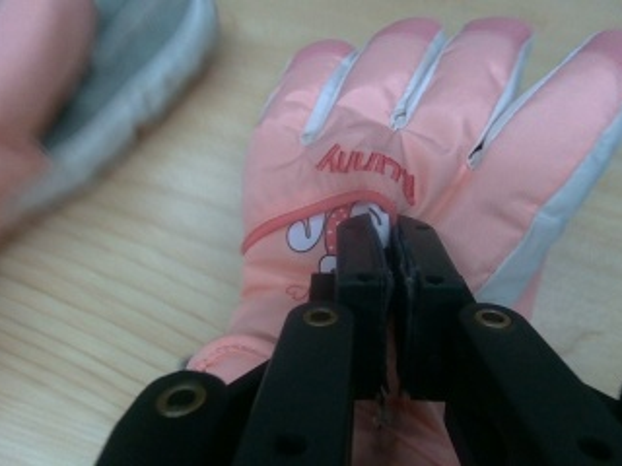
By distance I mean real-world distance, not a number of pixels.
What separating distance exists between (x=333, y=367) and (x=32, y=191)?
141 millimetres

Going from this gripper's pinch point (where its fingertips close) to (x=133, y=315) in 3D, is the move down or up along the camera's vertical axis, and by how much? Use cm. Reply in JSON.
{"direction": "down", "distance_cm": 2.3}

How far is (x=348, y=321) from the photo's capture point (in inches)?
2.80

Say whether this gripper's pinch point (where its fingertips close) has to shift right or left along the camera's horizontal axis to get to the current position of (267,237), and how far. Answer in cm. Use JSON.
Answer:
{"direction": "left", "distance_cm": 3.0}

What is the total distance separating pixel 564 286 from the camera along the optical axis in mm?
152

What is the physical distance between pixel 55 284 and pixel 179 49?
102 mm

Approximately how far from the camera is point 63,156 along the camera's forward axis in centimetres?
15.6

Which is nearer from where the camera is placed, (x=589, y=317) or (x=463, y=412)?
(x=463, y=412)

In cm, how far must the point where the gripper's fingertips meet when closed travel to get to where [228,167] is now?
9.0

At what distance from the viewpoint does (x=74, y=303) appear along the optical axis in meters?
0.155

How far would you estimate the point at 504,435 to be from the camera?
5.2cm

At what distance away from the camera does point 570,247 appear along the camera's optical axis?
0.159m

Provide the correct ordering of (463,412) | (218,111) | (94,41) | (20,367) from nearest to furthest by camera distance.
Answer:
1. (463,412)
2. (20,367)
3. (94,41)
4. (218,111)

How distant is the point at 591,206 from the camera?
0.166m

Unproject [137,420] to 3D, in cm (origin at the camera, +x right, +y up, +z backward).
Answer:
(-2.1, -2.3, -5.3)

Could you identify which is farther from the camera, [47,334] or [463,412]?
[47,334]

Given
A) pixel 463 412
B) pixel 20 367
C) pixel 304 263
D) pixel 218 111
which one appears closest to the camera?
pixel 463 412

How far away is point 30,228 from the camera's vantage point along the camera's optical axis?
16.8 cm

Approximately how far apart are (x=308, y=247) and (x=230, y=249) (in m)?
0.049

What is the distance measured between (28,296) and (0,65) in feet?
0.254

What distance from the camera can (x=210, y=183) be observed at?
17.5cm

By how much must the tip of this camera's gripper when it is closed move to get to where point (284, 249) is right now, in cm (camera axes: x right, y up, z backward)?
(-2.4, 0.2, -1.5)

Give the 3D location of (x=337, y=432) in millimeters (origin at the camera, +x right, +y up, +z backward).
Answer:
(3, -23, -49)

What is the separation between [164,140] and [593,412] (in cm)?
17.8

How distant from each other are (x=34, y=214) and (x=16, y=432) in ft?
0.253

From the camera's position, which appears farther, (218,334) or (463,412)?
(218,334)

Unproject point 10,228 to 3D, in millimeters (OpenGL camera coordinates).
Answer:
(-114, 2, -168)
